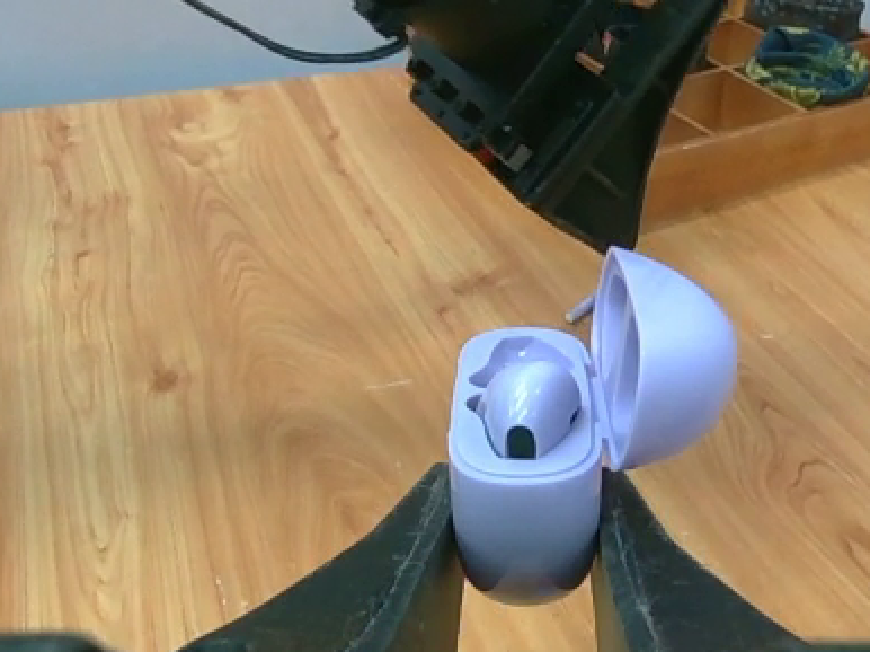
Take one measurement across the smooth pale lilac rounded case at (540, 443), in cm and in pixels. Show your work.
Actual size ≈ 4.6 cm
Edge pixels: (457, 541), (682, 276)
Size in pixels = sqrt((682 - 457)^2 + (541 - 276)^2) = 348 px
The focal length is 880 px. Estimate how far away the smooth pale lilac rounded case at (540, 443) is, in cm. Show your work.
Distance from the camera = focal length * actual size / size in pixels = 880 * 4.6 / 348 = 11.6 cm
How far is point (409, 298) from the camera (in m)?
0.476
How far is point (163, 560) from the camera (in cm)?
33.3
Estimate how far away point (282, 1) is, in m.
0.676
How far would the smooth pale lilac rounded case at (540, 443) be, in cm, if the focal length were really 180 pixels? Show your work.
Distance from the camera = focal length * actual size / size in pixels = 180 * 4.6 / 348 = 2.4 cm
